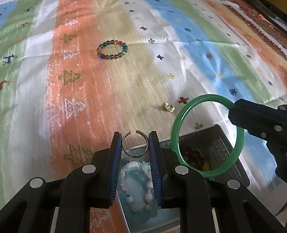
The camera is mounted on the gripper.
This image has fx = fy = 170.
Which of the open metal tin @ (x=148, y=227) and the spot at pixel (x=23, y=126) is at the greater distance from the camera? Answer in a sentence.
Seen from the camera, of the open metal tin @ (x=148, y=227) and the spot at pixel (x=23, y=126) the further one is the spot at pixel (x=23, y=126).
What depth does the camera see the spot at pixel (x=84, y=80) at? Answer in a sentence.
The camera sees the spot at pixel (x=84, y=80) at a depth of 0.287 m.
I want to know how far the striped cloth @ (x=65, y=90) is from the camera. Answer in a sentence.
The distance between the lens and the striped cloth @ (x=65, y=90) is 0.267 m.
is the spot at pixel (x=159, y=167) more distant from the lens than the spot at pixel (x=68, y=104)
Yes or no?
No
